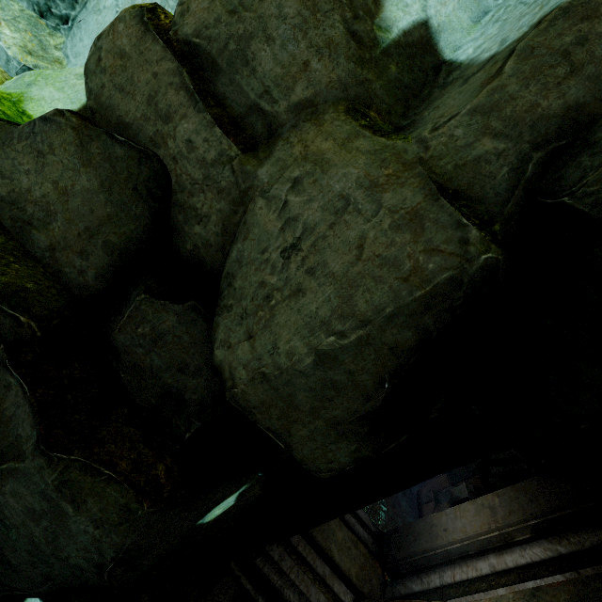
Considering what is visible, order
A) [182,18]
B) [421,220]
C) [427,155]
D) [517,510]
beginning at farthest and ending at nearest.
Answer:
[517,510] → [182,18] → [427,155] → [421,220]

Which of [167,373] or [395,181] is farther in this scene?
[167,373]

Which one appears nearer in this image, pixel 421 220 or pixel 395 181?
pixel 421 220

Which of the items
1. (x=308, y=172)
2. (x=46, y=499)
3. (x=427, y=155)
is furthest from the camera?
(x=46, y=499)

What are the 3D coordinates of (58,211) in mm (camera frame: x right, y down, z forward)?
(-1589, -589, 1975)

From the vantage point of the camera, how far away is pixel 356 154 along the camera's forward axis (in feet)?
4.96

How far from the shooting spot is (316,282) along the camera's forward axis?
150cm

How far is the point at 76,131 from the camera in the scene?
1928mm

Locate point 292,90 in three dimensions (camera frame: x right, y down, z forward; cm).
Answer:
(-5, -121, 173)

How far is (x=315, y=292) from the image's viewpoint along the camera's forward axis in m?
1.50

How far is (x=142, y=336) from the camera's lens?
2.02 metres

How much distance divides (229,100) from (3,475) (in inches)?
102

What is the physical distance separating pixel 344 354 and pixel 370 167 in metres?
0.90

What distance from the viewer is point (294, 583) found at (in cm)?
366

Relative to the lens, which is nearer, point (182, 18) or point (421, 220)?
point (421, 220)

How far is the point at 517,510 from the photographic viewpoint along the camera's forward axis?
13.2 ft

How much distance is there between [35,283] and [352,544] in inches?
211

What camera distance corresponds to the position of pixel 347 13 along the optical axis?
5.32 feet

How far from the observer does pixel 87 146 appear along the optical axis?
6.33 feet

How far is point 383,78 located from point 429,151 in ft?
2.11

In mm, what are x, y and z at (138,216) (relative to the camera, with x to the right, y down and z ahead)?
(-1041, -540, 1932)

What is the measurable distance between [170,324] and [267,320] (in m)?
0.74

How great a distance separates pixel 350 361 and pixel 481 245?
2.40 ft
